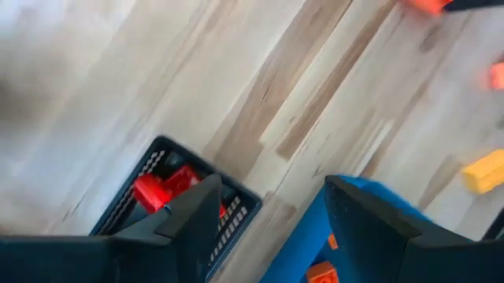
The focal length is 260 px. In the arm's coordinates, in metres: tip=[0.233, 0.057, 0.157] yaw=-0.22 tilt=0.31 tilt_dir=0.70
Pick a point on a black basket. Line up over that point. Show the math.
Black basket: at (170, 189)
Where the gripper would land: (233, 144)
Offset right in the image ≈ -0.067 m
Offset up in the image ≈ -0.041 m
Image right, in the arm's axes = (cos(yaw), sin(yaw)) = (cos(-0.22), sin(-0.22)) = (0.976, -0.218)
Image up, in the arm's axes = (-sin(yaw), cos(yaw)) = (0.218, 0.976)
Move = offset right * image right + offset up * image up = -0.067 * (0.976, -0.218) + (-0.041) * (0.218, 0.976) = (-0.074, -0.025) m
Goal = tip + move = (0.233, 0.057) + (-0.074, -0.025) = (0.159, 0.032) m
Length of the move = sqrt((-0.074)^2 + (-0.025)^2) = 0.078 m
Lined up before the move (within 0.02 m)? 0.078 >= 0.02, so no
